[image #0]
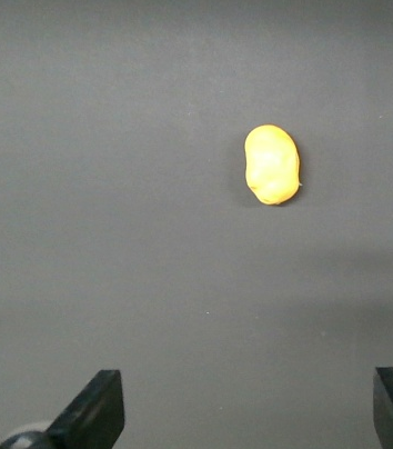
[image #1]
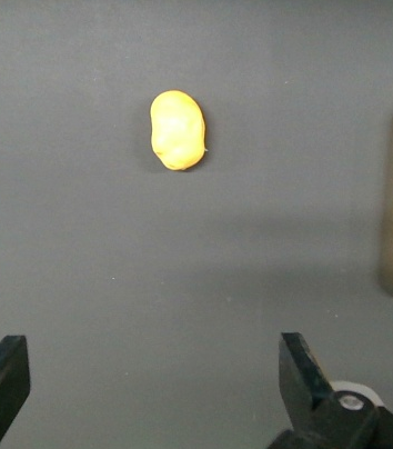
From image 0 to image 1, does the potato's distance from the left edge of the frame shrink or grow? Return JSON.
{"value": "shrink"}
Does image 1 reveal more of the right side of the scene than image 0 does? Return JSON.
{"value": "yes"}
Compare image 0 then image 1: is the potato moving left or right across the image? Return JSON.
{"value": "left"}
